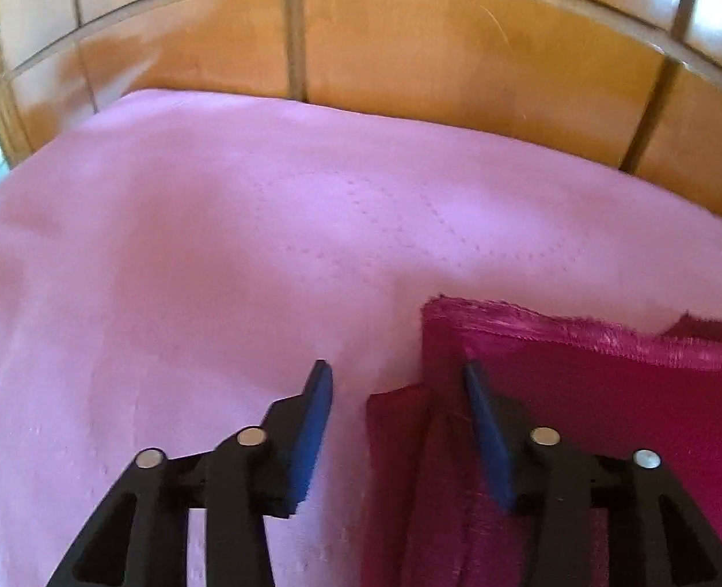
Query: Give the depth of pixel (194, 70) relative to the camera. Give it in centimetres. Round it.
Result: about 34 cm
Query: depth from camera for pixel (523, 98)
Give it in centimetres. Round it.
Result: about 29 cm
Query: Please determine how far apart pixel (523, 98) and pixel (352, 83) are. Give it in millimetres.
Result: about 176 mm
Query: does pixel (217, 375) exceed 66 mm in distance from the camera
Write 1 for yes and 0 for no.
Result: 1
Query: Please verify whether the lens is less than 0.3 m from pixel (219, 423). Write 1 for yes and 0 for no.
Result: 1
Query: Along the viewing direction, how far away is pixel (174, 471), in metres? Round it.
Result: about 0.07 m
